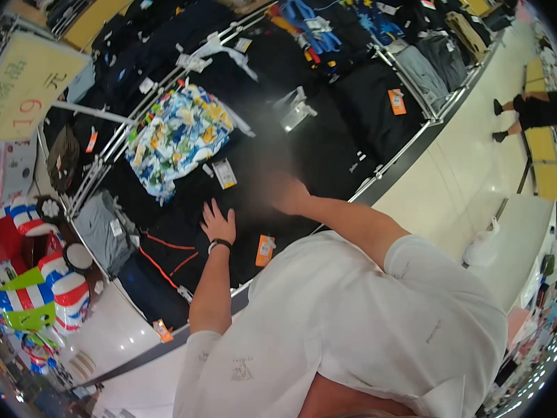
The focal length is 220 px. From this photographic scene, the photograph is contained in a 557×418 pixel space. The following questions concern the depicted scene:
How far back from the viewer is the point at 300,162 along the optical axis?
0.690m

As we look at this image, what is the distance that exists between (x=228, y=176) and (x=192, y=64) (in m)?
0.390

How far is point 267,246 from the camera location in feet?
2.221

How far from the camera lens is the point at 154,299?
29.12 inches

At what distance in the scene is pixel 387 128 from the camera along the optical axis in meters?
0.685

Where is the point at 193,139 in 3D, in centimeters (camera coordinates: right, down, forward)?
(-25.9, -21.2, 59.8)

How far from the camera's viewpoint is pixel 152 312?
0.724 metres

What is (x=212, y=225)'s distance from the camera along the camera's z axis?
25.46 inches

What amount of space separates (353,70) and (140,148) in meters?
0.784

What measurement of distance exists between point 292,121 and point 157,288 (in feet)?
2.664

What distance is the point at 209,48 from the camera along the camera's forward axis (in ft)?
1.732

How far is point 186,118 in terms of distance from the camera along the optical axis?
54.3cm

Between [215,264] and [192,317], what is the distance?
0.508 ft

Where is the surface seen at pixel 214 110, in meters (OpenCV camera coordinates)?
(-0.197, -0.308, 0.601)

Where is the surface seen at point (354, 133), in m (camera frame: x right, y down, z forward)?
(0.266, -0.260, 0.685)

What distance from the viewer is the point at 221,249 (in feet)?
1.834
